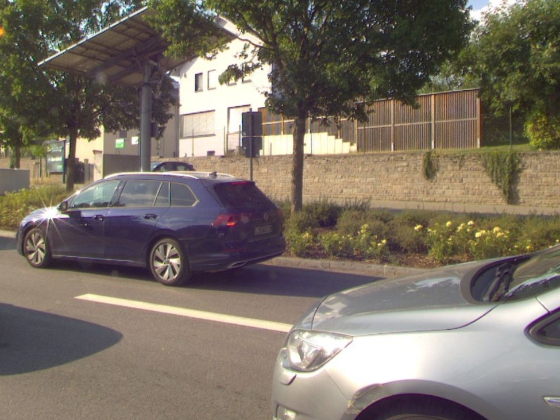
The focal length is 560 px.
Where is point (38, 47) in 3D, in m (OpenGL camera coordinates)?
(-7.40, 4.76, -16.42)

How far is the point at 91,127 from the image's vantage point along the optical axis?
1741 centimetres

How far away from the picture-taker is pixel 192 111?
139 feet

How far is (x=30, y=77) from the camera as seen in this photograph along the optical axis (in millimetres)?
15299

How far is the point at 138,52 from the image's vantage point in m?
14.3

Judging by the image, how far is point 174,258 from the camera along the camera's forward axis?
739 centimetres

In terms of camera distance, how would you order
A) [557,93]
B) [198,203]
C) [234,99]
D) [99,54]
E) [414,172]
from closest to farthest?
[198,203]
[99,54]
[557,93]
[414,172]
[234,99]

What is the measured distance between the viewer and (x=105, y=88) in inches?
691

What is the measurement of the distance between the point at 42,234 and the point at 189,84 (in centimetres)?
3565

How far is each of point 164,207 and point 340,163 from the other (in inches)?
797

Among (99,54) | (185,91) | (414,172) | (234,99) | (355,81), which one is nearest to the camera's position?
(355,81)

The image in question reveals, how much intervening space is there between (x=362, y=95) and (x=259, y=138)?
411 cm

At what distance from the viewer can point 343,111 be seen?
12.5m

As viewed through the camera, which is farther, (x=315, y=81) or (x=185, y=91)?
(x=185, y=91)

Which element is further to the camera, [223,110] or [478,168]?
[223,110]

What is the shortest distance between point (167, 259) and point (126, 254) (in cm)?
69

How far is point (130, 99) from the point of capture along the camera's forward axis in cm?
1811

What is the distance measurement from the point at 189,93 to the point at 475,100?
2382 centimetres

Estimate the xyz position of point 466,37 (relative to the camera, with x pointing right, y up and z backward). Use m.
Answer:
(3.17, 2.85, -9.82)

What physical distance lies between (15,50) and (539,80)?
18.4m

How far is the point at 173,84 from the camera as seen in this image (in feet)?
62.2

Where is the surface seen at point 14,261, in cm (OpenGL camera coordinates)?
(-451, -85, -927)

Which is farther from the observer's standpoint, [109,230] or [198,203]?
[109,230]
